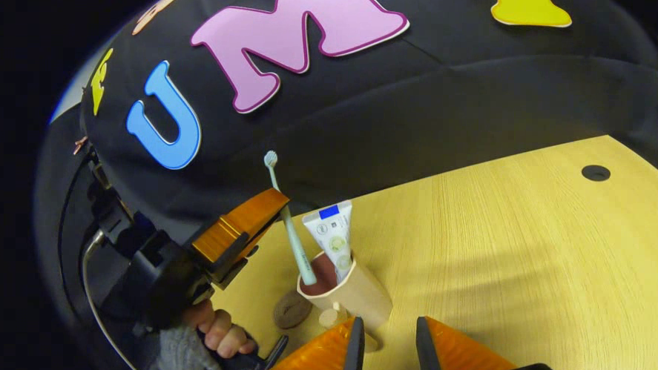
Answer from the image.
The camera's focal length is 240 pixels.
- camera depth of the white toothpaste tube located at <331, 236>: 22.0cm.
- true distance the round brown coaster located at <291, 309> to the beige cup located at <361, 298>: 19.3cm.
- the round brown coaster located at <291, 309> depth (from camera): 34.7cm.
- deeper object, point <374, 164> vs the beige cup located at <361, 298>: Point <374, 164>.
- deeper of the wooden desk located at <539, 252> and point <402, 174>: Point <402, 174>.
